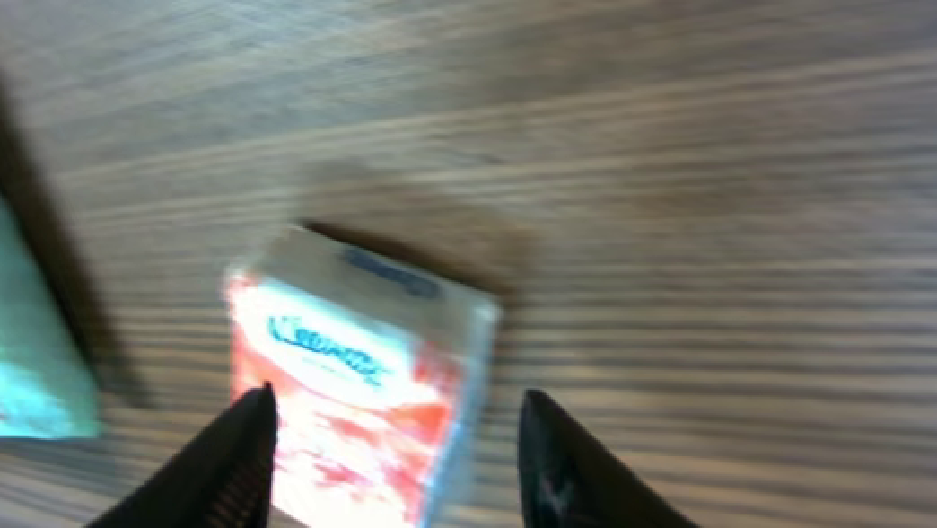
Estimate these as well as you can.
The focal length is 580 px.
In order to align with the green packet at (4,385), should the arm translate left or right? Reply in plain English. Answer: Aligning the TCP with the green packet at (4,385) requires a shift to the left.
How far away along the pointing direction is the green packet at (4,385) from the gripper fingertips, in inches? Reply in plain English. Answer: In the gripper's forward direction, the gap from the tips to the green packet at (4,385) measures 2.5 in.
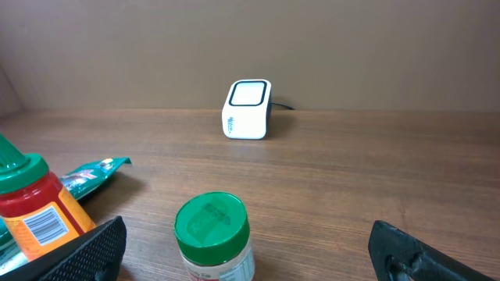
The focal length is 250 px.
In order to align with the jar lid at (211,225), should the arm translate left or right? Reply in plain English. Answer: Aligning the TCP with the jar lid at (211,225) requires a shift to the left.
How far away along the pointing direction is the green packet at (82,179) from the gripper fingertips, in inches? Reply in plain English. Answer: In the gripper's forward direction, the gap from the tips to the green packet at (82,179) measures 9.4 in.
